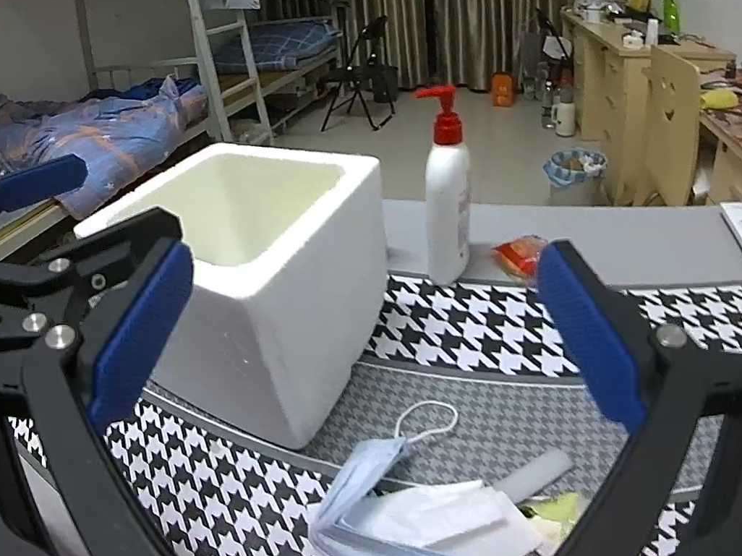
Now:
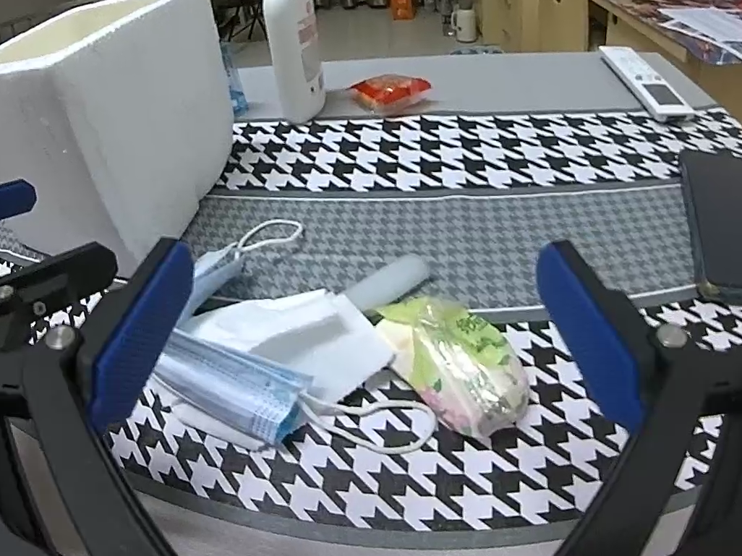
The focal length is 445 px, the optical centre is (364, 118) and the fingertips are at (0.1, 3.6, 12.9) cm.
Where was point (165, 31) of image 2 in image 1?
[344, 230]
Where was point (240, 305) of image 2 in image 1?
[406, 493]
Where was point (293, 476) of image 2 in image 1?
out of view
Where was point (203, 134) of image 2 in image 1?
[359, 309]
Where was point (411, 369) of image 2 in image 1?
[553, 553]
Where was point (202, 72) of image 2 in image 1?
[366, 256]
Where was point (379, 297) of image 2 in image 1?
[528, 488]
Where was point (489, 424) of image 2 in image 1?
out of view
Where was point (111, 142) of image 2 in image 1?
[292, 343]
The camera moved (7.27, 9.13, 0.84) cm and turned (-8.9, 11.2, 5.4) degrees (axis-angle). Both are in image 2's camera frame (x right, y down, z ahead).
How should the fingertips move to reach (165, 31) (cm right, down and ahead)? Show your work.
Same point in image 1: (344, 230)
Lens distortion: too large to triangulate
Estimated depth ~ 28.4 cm
Right of the camera ~ -13.8 cm
Down from the camera ~ -6.1 cm
From the fingertips = (right, down, depth) - fingertips = (-13.8, -6.1, 28.4) - (0.1, 3.6, 12.9) = (-13.9, -9.7, 15.5) cm
Is that point where the fingertips would close? no
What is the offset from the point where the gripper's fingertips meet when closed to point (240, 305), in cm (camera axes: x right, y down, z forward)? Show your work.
Same point in image 1: (406, 493)
Lens distortion: too large to triangulate
Estimated depth ~ 22.8 cm
Right of the camera ~ -7.0 cm
Down from the camera ~ 10.5 cm
From the fingertips = (right, down, depth) - fingertips = (-7.0, 10.5, 22.8) - (0.1, 3.6, 12.9) = (-7.1, 6.9, 9.9) cm
Is that point where the fingertips would close? no
